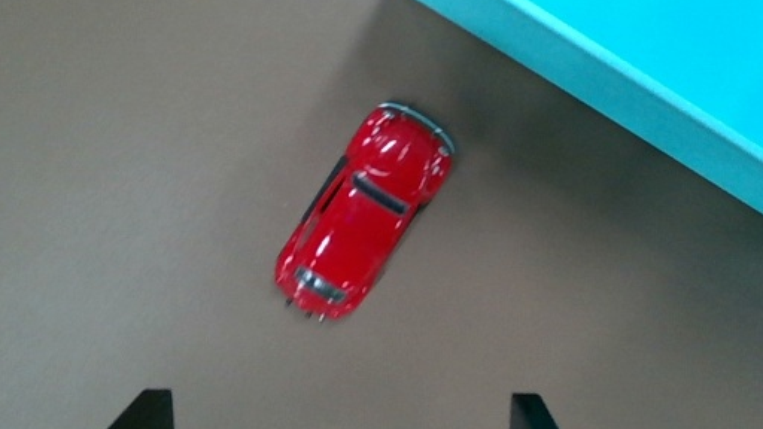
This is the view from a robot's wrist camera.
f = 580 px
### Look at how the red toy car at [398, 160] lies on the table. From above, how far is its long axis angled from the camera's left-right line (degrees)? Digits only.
56

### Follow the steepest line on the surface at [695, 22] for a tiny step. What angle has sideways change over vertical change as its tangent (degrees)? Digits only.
89

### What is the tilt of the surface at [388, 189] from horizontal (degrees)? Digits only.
9

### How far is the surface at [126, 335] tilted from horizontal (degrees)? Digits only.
0

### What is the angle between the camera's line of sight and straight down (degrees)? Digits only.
9

